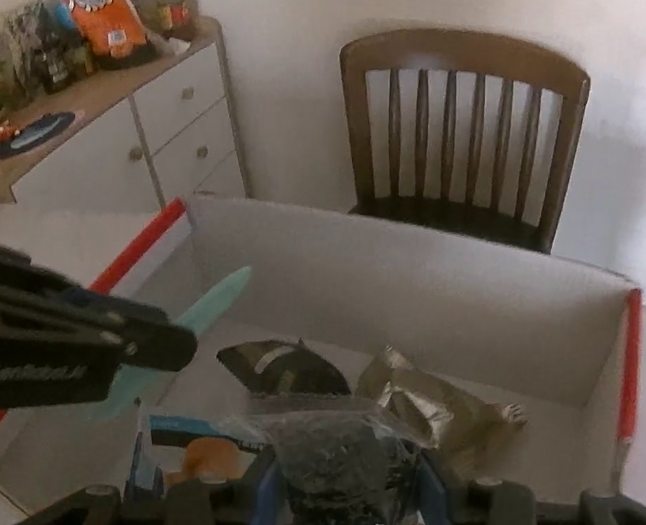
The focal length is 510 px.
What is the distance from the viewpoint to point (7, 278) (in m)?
0.163

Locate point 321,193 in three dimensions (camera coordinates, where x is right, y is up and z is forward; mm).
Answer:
(-3, 161, 1207)

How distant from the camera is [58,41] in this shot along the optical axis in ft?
2.883

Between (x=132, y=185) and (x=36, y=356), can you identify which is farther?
(x=132, y=185)

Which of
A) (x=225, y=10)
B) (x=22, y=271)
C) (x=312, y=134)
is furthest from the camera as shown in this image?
(x=312, y=134)

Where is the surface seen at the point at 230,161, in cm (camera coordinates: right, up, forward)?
(-20.7, 22.9, 114.0)

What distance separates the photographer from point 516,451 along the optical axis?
0.275 metres

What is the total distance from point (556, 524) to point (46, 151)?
2.470ft

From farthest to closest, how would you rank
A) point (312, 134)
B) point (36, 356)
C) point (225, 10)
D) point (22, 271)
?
point (312, 134), point (225, 10), point (22, 271), point (36, 356)

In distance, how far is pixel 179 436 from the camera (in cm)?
22.2

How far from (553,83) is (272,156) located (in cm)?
64.0

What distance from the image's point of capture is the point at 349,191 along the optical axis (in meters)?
1.172

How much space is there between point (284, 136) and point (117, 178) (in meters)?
0.437

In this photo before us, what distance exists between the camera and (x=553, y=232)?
964mm

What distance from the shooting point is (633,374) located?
0.190 meters

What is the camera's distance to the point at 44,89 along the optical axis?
34.54 inches

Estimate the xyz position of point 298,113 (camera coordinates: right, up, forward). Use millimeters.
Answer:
(-54, 324, 1088)

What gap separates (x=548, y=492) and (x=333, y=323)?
173 millimetres

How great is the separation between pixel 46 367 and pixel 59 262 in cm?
42.2

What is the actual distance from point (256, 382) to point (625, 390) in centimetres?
18.7

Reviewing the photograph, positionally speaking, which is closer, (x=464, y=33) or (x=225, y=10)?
(x=464, y=33)

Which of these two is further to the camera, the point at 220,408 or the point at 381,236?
the point at 220,408

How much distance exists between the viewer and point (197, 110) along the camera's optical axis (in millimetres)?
990
